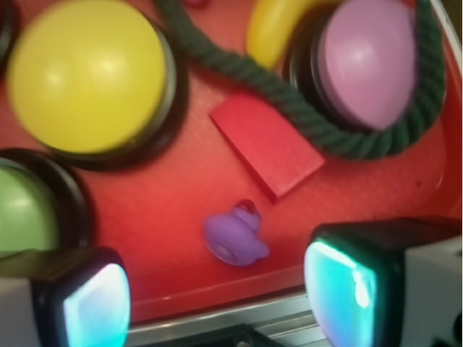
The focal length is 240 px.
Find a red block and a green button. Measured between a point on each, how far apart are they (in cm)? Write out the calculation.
Red block: pixel (278, 157), depth ≈ 11.6 cm
Green button: pixel (27, 218), depth ≈ 9.7 cm
Difference across the image ≈ 11.5 cm
Depth difference = 11.6 − 9.7 = 1.9 cm
Distance = √(difference across the image² + depth difference²) = √(11.5² + 1.9²) = 11.7 cm
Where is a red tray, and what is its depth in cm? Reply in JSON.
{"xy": [153, 206], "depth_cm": 13.1}
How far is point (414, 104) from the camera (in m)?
0.094
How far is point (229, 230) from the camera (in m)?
0.110
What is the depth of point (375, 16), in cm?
10.1
